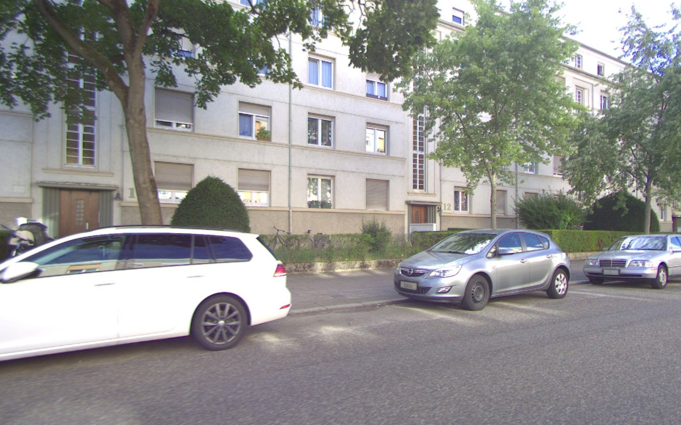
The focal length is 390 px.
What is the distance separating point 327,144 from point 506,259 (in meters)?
14.0

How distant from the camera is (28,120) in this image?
1404 centimetres

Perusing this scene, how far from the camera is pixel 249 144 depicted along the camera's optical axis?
60.0 ft

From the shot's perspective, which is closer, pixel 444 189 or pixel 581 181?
pixel 581 181

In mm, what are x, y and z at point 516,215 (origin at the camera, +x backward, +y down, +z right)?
(-24180, 178, 10796)

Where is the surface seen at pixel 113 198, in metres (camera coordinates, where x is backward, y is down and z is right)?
(-15.50, -0.56, -9.10)

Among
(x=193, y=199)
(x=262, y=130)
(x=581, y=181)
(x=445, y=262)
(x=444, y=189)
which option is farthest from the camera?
(x=444, y=189)

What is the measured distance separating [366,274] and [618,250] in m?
6.76

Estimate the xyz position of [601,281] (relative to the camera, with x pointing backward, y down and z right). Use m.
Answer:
(-10.85, 1.83, 7.19)

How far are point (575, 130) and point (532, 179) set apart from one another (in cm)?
756

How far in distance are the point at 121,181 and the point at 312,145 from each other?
8.90 metres

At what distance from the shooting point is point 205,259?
4.65 metres

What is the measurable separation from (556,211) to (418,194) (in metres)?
7.66

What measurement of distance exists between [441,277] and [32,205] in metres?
15.0

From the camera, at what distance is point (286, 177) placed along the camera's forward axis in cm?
1923

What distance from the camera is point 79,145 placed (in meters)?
15.3

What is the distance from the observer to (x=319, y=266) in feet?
39.2

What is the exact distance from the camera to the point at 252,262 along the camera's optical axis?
4977 millimetres

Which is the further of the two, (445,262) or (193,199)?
(193,199)

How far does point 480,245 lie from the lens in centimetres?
763

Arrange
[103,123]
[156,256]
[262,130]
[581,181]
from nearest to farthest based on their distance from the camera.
[156,256] < [103,123] < [262,130] < [581,181]

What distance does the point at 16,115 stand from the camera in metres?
13.9

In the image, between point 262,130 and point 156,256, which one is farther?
point 262,130
